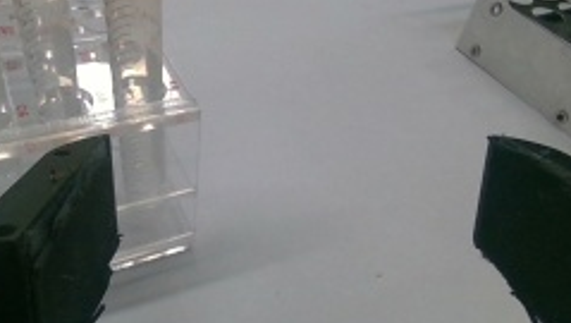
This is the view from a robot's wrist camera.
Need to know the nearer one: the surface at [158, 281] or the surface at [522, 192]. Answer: the surface at [522, 192]
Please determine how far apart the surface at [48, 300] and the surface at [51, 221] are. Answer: 0.011 m
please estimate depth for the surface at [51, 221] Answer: 0.069 m
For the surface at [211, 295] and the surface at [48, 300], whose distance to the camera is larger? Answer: the surface at [211, 295]
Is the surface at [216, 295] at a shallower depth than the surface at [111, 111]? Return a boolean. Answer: false
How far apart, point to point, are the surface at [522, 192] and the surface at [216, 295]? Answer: 0.133 m
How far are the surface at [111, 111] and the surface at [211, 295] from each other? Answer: 0.082 m
